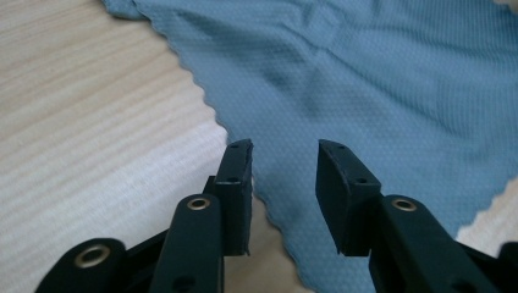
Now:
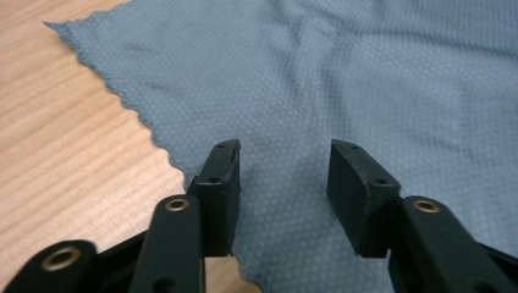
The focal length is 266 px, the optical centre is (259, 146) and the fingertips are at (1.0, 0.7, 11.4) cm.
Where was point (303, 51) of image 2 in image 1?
[309, 34]
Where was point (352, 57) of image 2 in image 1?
[351, 46]
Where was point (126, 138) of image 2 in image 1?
[172, 110]
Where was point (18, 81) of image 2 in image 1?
[66, 49]
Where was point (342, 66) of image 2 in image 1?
[342, 53]
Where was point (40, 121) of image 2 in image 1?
[90, 88]
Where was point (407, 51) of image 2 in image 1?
[396, 45]
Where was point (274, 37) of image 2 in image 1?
[287, 15]
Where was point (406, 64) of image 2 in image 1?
[394, 55]
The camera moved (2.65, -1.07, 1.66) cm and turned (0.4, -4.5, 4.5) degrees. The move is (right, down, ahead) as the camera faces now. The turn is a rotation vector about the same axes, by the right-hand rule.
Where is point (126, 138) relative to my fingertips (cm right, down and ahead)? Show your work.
In image 1: (172, 110)
Lens distortion: small
Without the rotation = (172, 110) rotated by (-0.4, 4.5, -4.5) degrees = (192, 119)
Parallax in x = 192 - 126 = 66 px
Pixels from centre = 192 - 259 = -67 px
Depth = (focal length · move right - pixels from centre · move ahead) / parallax = (266 · 2.65 - (-67) · 1.66) / 66 = (704.9 - (-111.22)) / 66 = 816.12 / 66 = 12.4 cm
Right of the camera = (x - centre x) · depth / focal length = (126 - 259) · 12.4 / 266 = -6.2 cm
Down from the camera = (y - centre y) · depth / focal length = (138 - 146) · 12.4 / 266 = -0.4 cm
From the fingertips = (right, down, depth) - fingertips = (-6.2, -0.4, 12.4) - (1.0, 0.7, 11.4) = (-7.2, -1.1, 1.0) cm
If I closed now, would that point be between the fingertips? no
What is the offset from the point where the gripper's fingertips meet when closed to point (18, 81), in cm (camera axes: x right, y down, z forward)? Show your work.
In image 1: (66, 49)
Lens distortion: small
Without the rotation = (66, 49) rotated by (-0.4, 4.5, -4.5) degrees = (90, 70)
Parallax in x = 90 - 18 = 72 px
Pixels from centre = 90 - 259 = -169 px
Depth = (focal length · move right - pixels from centre · move ahead) / parallax = (266 · 2.65 - (-169) · 1.66) / 72 = (704.9 - (-280.54)) / 72 = 985.44 / 72 = 13.7 cm
Right of the camera = (x - centre x) · depth / focal length = (18 - 259) · 13.7 / 266 = -12.4 cm
Down from the camera = (y - centre y) · depth / focal length = (81 - 146) · 13.7 / 266 = -3.3 cm
From the fingertips = (right, down, depth) - fingertips = (-12.4, -3.3, 13.7) - (1.0, 0.7, 11.4) = (-13.4, -4.0, 2.3) cm
If I closed now, would that point be between the fingertips? no
